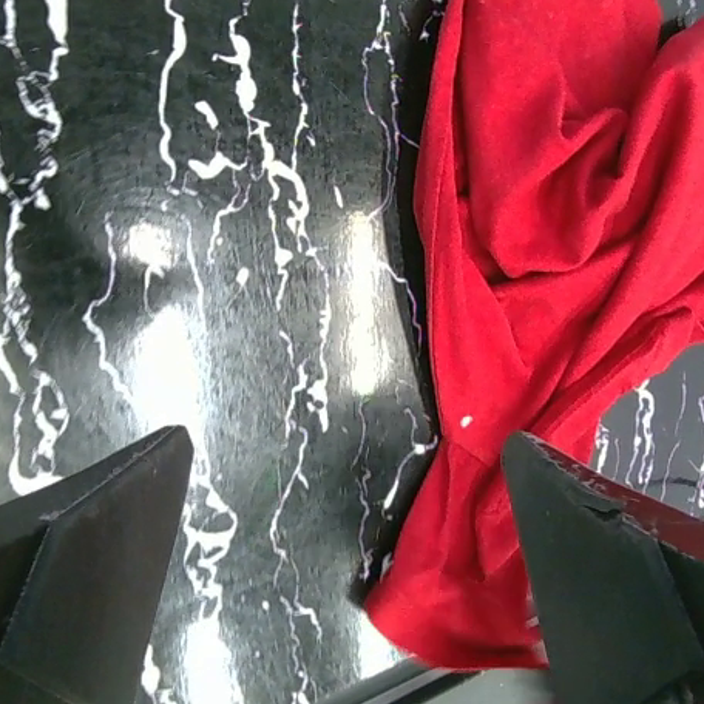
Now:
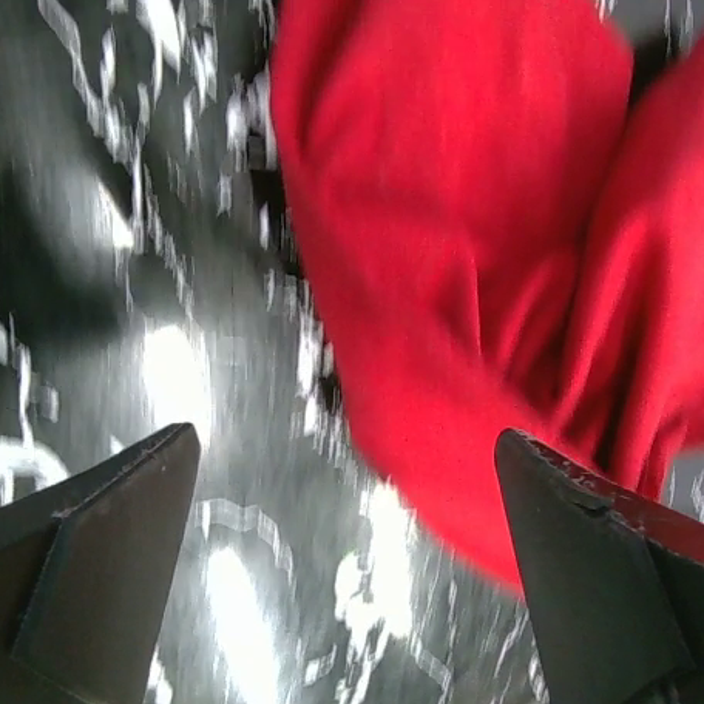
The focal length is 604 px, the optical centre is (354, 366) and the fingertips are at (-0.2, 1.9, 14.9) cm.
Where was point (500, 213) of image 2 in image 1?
[579, 78]
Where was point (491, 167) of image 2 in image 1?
[575, 49]
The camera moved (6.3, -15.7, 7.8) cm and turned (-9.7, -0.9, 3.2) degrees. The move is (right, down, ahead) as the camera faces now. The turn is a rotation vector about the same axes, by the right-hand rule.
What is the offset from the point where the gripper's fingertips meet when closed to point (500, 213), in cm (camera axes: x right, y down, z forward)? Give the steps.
Same point in image 1: (579, 78)
Lens distortion: small
Corrected for the turn = (579, 78) rotated by (9.7, 0.9, -3.2) degrees = (593, -77)
Disparity in y = -77 - 213 = -290 px
Pixels from centre = -77 - 366 = -443 px
Depth = (focal length * move down - pixels from centre * move ahead) / disparity = (604 * (-15.7) - (-443) * 7.8) / (-290) = (-9482.8 - (-3455.4)) / (-290) = -6027.4 / (-290) = 20.8 cm
Right of the camera = (x - centre x) * depth / focal length = (500 - 354) * 20.8 / 604 = 5.0 cm
Down from the camera = (y - centre y) * depth / focal length = (213 - 366) * 20.8 / 604 = -5.3 cm
From the fingertips = (right, down, depth) - fingertips = (5.0, -5.3, 20.8) - (-0.2, 1.9, 14.9) = (5.2, -7.2, 5.9) cm
If I closed now, would that point be between the fingertips? no
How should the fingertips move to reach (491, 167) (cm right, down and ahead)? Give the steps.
Same point in image 1: (575, 49)
Lens distortion: small
Corrected for the turn = (575, 49) rotated by (9.7, 0.9, -3.2) degrees = (589, -113)
Disparity in y = -113 - 167 = -280 px
Pixels from centre = -113 - 366 = -479 px
Depth = (focal length * move down - pixels from centre * move ahead) / disparity = (604 * (-15.7) - (-479) * 7.8) / (-280) = (-9482.8 - (-3736.2)) / (-280) = -5746.6 / (-280) = 20.5 cm
Right of the camera = (x - centre x) * depth / focal length = (491 - 354) * 20.5 / 604 = 4.6 cm
Down from the camera = (y - centre y) * depth / focal length = (167 - 366) * 20.5 / 604 = -6.8 cm
From the fingertips = (right, down, depth) - fingertips = (4.6, -6.8, 20.5) - (-0.2, 1.9, 14.9) = (4.8, -8.7, 5.6) cm
If I closed now, would that point be between the fingertips? no
